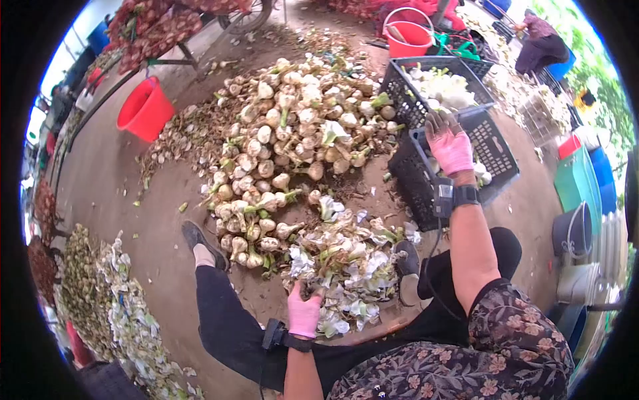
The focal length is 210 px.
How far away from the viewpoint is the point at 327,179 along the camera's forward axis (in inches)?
27.98

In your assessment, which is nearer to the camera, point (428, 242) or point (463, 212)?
point (463, 212)

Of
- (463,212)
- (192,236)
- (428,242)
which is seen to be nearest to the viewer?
(463,212)

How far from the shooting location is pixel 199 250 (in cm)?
55.7

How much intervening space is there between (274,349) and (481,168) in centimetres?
91.4

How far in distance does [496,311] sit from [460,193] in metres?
0.21

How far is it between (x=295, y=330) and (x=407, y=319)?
0.31 meters

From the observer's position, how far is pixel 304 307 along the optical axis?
1.096 ft

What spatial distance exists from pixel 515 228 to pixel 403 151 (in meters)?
0.77

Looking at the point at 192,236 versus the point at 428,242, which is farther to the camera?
the point at 428,242

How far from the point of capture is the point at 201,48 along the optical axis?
932mm

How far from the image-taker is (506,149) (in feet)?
1.83

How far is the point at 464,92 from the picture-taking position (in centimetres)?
65.6

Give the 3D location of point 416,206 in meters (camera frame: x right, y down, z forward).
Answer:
(0.300, 0.034, 0.673)

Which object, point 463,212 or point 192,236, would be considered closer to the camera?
point 463,212

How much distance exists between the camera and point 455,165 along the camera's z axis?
0.33 m

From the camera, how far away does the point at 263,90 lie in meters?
0.59

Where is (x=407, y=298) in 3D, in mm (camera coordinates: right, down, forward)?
(244, 322, 561)

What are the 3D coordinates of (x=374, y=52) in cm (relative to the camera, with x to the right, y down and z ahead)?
(24.2, -81.3, 91.8)

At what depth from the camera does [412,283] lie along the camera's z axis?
1.875 ft

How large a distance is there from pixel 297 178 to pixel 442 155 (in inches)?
19.44

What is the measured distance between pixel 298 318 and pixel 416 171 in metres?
0.52

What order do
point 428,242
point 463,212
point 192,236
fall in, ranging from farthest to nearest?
point 428,242, point 192,236, point 463,212
